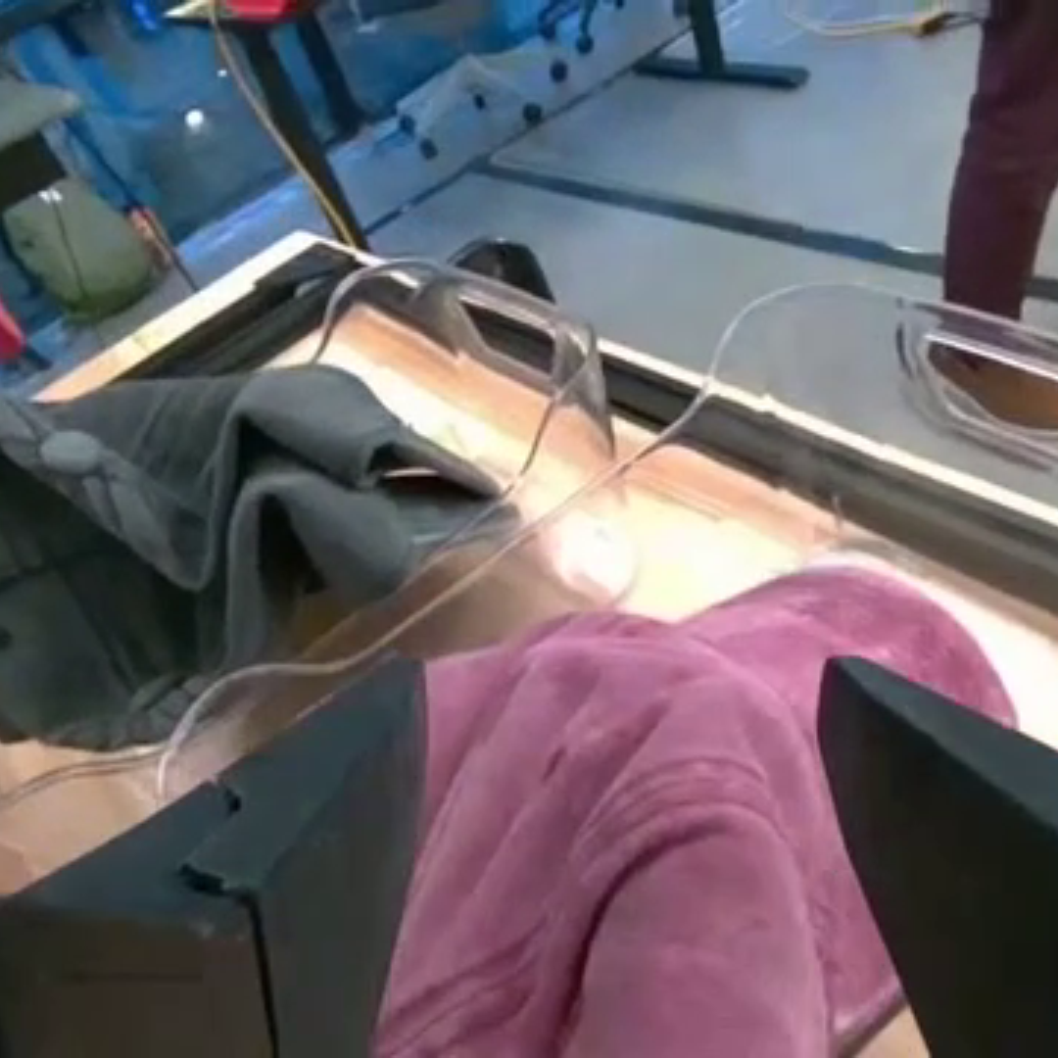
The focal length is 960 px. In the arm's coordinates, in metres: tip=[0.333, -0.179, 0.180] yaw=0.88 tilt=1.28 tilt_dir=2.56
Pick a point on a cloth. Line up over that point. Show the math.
Cloth: at (639, 915)
Spot straight below the gripper: (743, 926)
Error right in the image: about -0.015 m
Error up in the image: about 0.004 m
Image right, in the arm's axes = (cos(yaw), sin(yaw)) = (cos(0.88), sin(0.88)) = (0.637, 0.771)
Image up, in the arm's axes = (-sin(yaw), cos(yaw)) = (-0.771, 0.637)
Move = error right * image right + error up * image up = -0.015 * (0.637, 0.771) + 0.004 * (-0.771, 0.637) = (-0.013, -0.009) m
Target = tip + move = (0.333, -0.179) + (-0.013, -0.009) = (0.320, -0.188) m
Distance to move = sqrt((-0.013)^2 + (-0.009)^2) = 0.016 m
Lined up before the move (within 0.02 m)? 0.016 < 0.02, so yes
